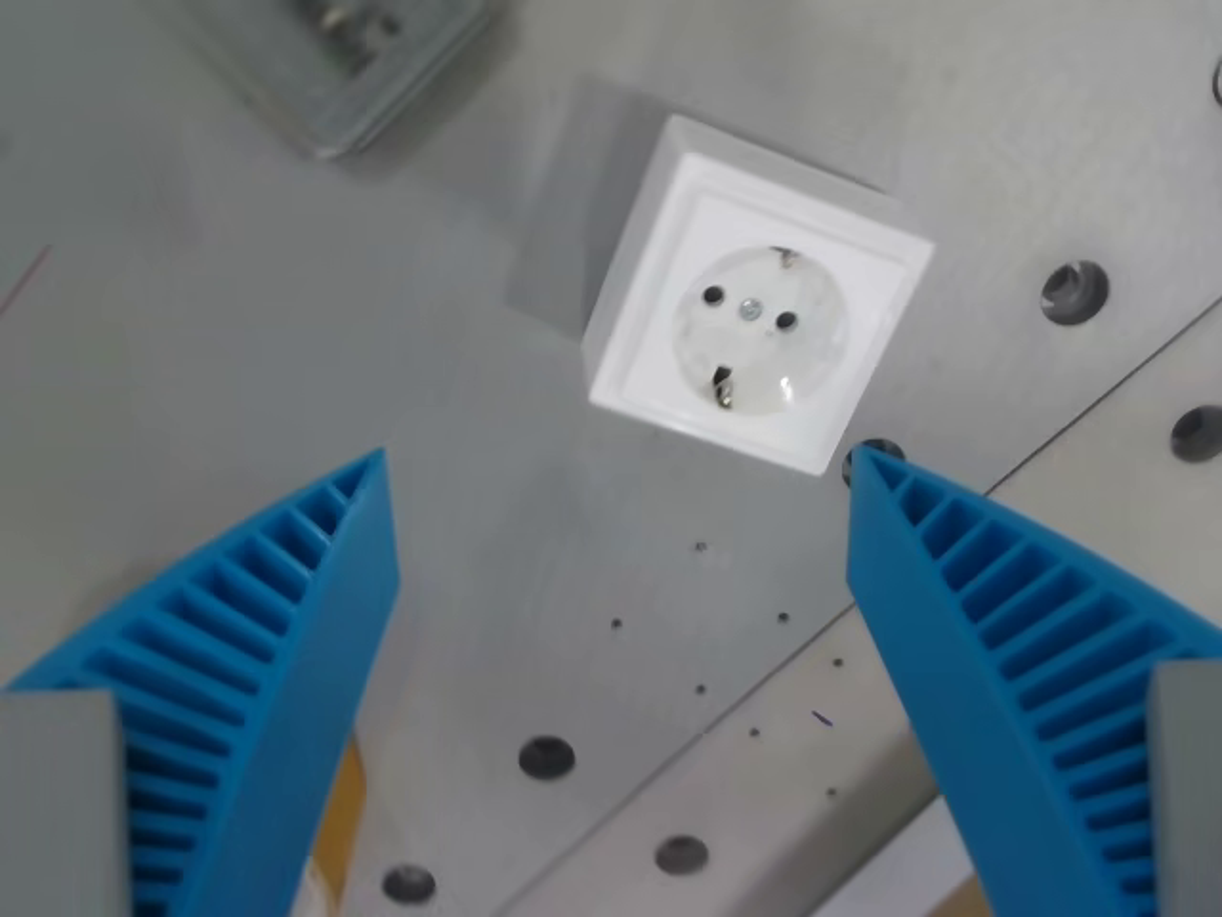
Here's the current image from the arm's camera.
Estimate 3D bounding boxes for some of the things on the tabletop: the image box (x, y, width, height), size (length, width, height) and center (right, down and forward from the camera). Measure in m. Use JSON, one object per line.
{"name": "white power socket", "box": [582, 117, 352, 357], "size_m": [0.063, 0.062, 0.051], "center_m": [0.032, -0.042, 0.283]}

